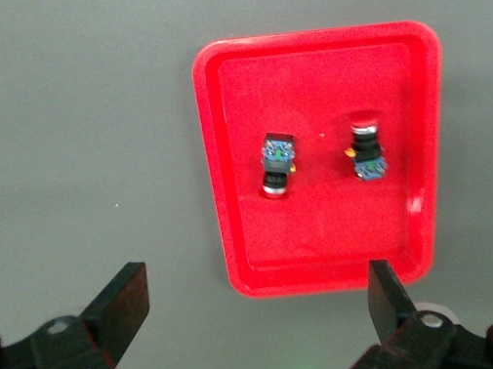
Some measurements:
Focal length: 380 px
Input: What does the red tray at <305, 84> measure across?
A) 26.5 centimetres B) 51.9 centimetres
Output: A
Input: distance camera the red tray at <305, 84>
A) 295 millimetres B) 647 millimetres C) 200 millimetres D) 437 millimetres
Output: D
